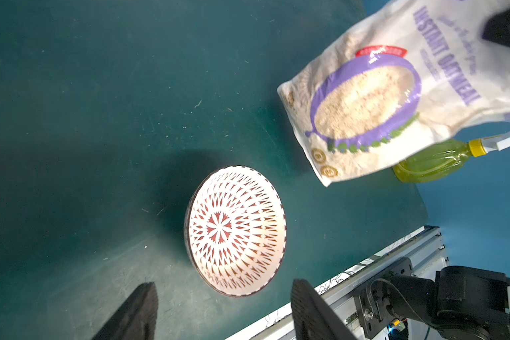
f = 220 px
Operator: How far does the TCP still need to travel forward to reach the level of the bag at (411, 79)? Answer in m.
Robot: ~0.166 m
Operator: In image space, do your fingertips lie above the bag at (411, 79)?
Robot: no
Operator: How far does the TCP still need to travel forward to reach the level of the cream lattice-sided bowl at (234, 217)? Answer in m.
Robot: ~0.134 m
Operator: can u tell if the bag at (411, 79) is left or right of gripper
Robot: right
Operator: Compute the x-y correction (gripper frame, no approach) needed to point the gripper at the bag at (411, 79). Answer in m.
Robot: right: 0.185 m, up: 0.051 m
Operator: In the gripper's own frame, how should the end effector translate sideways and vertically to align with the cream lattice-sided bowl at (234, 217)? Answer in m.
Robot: right: 0.010 m, down: 0.086 m
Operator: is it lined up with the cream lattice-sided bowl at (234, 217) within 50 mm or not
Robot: no
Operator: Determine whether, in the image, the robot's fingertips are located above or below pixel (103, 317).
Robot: above
